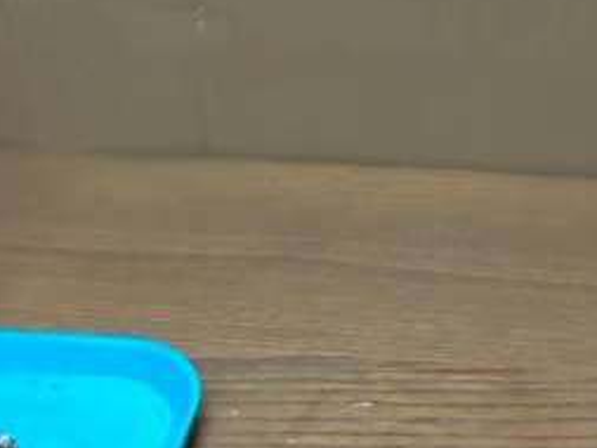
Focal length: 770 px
distance from camera to the spot at pixel 340,88 (centimetres)?
59.4
distance from camera to the spot at pixel 119,154 (centimetres)?
66.0
distance from camera to the spot at pixel 508,203 (centimetres)?
55.7
distance from camera to the spot at pixel 83,439 (centimetres)?
36.2
distance from camera to the spot at pixel 532,326 (centimetres)?
42.2
